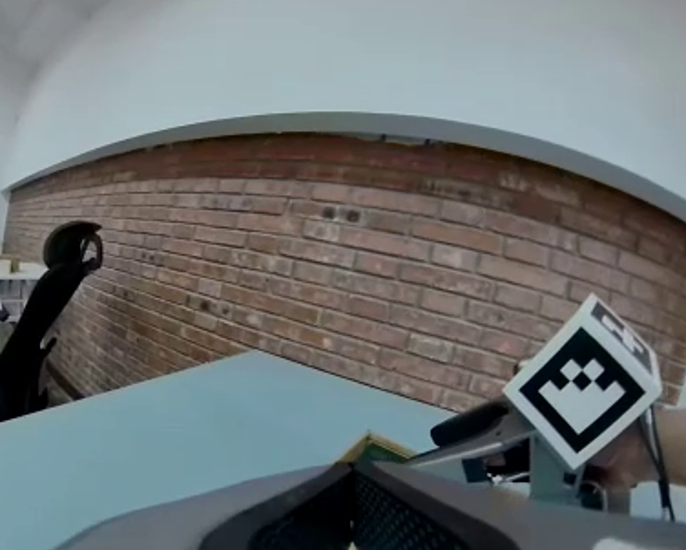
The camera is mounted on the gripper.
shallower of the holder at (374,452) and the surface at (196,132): holder at (374,452)
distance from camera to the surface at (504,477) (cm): 14
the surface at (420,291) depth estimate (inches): 27
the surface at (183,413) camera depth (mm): 389
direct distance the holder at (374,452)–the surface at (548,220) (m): 0.69
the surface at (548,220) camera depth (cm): 61
